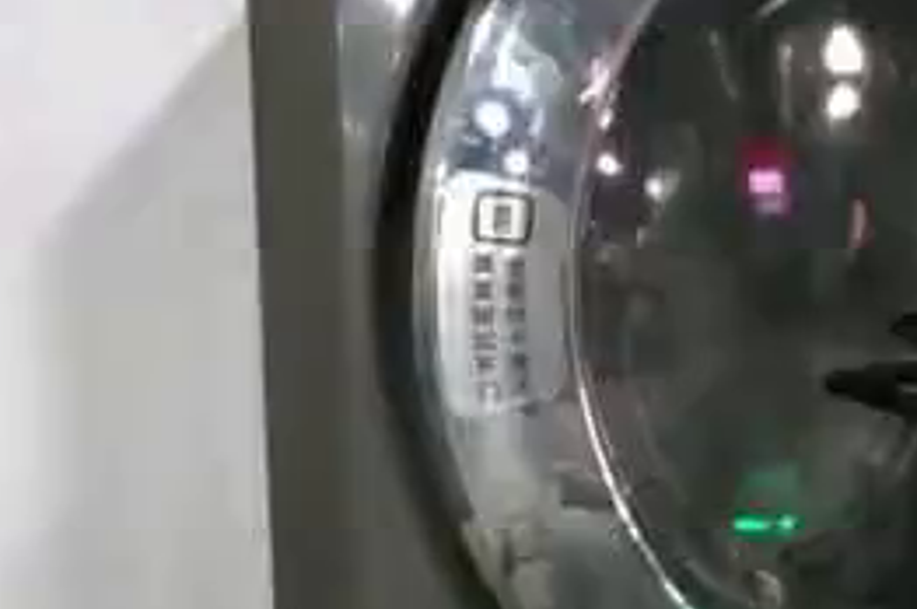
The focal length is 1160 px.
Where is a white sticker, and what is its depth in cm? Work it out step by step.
Pixel: (505, 222)
Edge pixels: (502, 176), (502, 411)
Apparent span = 411 - 176 = 235 px
True span ≈ 9.7 cm
Distance from the camera = focal length * true span / apparent span = 1160 * 9.7 / 235 = 47.9 cm
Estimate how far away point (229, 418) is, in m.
1.184
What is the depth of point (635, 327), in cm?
56.1
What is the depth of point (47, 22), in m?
1.138
